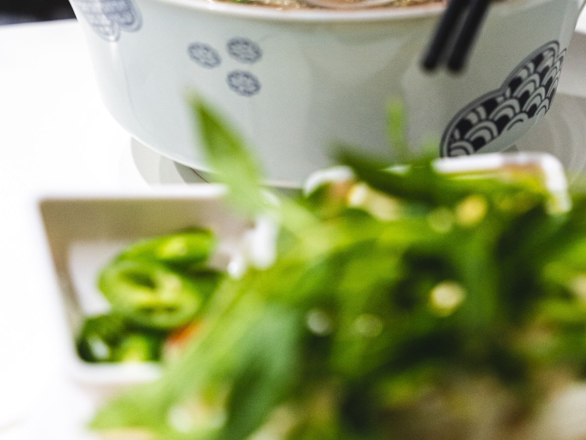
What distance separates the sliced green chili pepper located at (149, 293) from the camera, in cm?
34.6 centimetres
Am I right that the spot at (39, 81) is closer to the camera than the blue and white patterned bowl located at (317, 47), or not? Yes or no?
no
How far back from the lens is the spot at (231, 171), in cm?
30.4 centimetres
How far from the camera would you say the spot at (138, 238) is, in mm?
369 millimetres
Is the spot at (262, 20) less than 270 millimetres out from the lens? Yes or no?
no
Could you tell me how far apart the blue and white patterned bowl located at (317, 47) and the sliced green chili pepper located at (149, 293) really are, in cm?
9.1 centimetres
